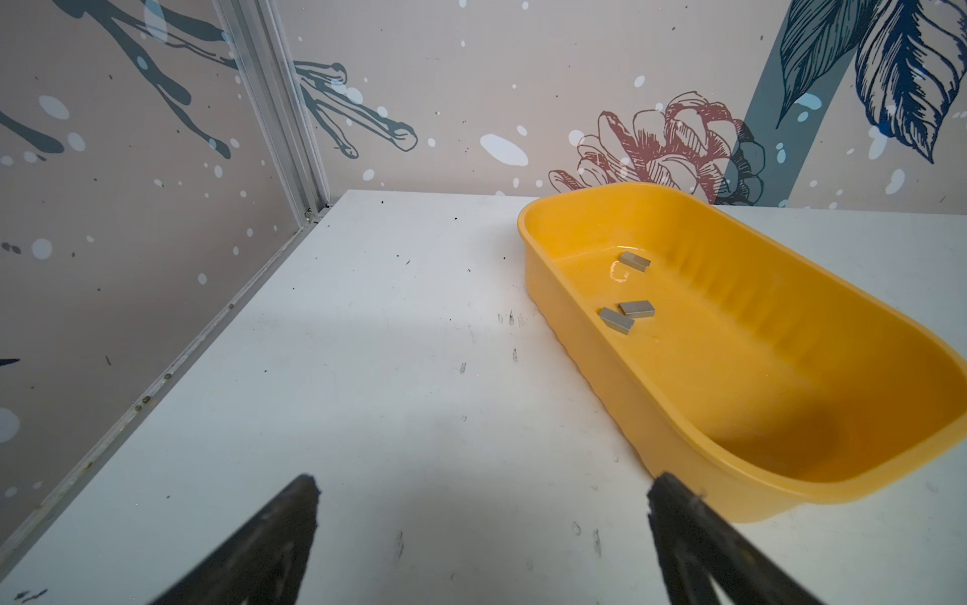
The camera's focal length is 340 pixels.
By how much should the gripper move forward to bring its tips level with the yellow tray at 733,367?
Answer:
Approx. 0.131m.
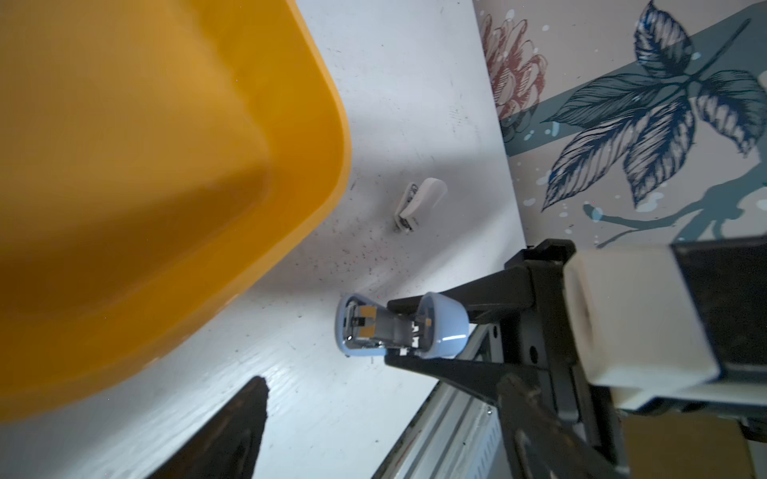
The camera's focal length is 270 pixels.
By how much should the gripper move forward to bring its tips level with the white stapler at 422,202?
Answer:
Approx. 0.181m.
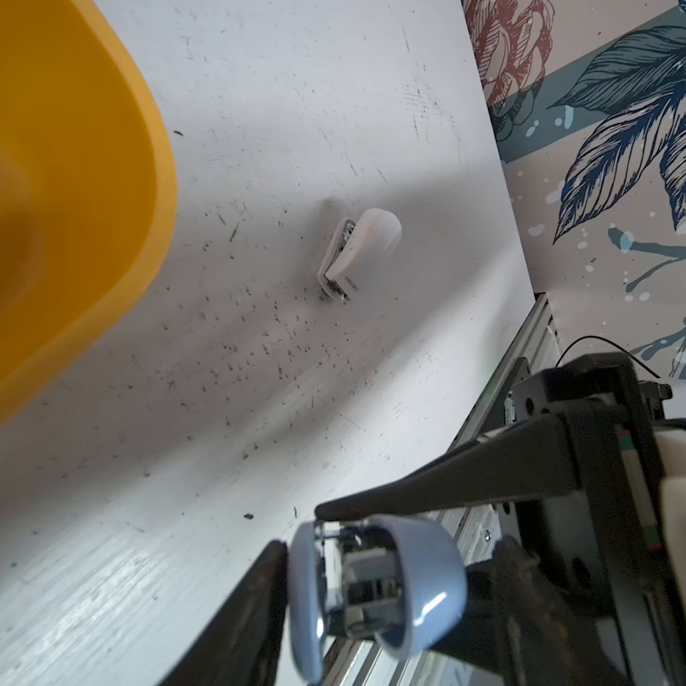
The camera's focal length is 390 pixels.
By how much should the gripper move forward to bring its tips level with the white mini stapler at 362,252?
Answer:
Approx. 0.162m.
